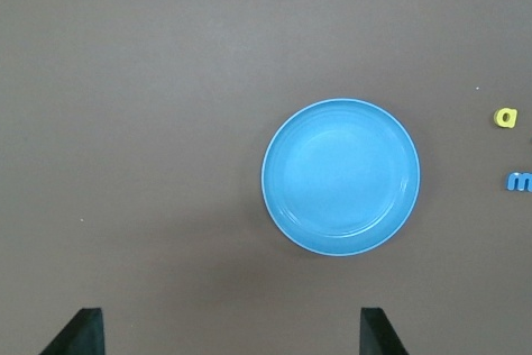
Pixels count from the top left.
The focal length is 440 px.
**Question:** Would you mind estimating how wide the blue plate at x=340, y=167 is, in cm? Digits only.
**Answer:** 20

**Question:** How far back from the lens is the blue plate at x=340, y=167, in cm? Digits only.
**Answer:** 55

